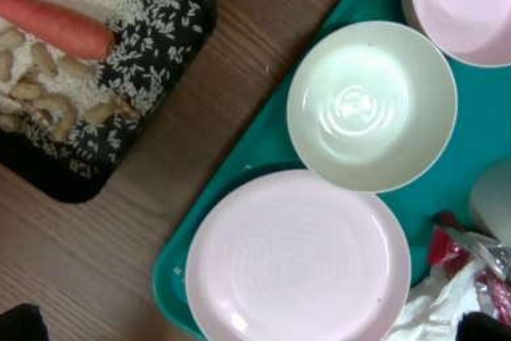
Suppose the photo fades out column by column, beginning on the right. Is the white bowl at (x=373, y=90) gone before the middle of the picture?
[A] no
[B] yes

[B] yes

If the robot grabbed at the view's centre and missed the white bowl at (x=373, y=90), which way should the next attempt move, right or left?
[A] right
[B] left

[A] right

